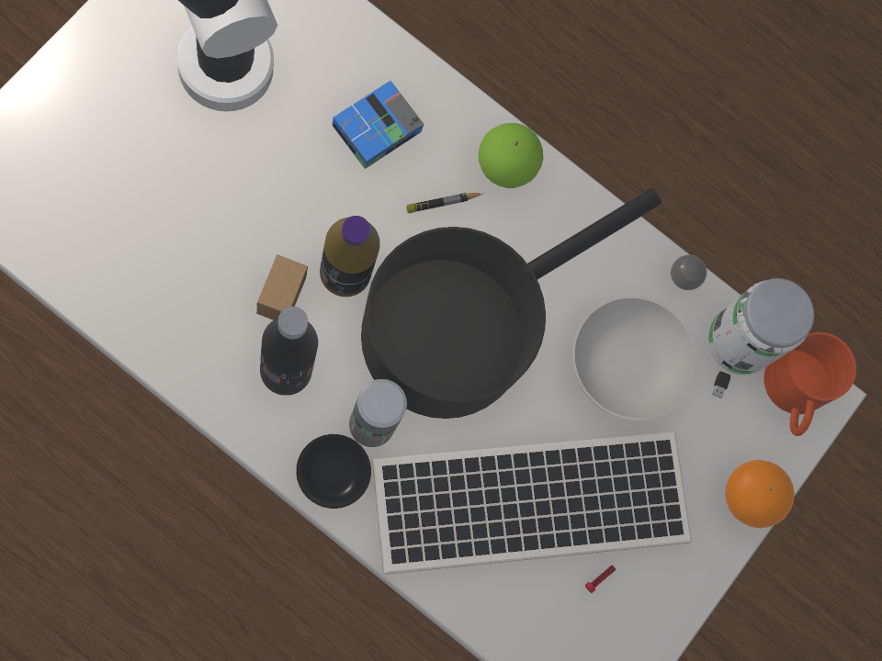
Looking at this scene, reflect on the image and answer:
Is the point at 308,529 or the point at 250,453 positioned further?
the point at 308,529

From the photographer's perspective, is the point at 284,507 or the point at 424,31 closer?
the point at 284,507

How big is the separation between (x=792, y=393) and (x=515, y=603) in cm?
40.2

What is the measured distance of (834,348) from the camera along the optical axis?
5.786 ft

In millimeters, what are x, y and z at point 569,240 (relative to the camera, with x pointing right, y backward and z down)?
(144, -1689, -102)

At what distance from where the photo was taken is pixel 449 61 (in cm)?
284.0

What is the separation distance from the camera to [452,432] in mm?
1742

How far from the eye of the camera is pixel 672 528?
1.732 m

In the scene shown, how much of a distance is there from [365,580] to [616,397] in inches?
37.34

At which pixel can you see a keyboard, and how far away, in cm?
(529, 502), 171.7 cm

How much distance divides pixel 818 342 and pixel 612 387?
0.815 ft

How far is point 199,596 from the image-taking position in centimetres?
254.3

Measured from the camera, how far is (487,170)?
5.837 feet

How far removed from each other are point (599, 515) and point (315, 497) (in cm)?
32.5

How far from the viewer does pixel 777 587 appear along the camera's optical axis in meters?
2.678

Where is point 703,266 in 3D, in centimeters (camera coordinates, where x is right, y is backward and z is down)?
(31.3, -179.2, -7.6)

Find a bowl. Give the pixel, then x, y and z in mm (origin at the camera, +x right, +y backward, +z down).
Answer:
[333, 471], at (-122, -1709, 160)

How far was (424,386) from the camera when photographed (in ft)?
5.733
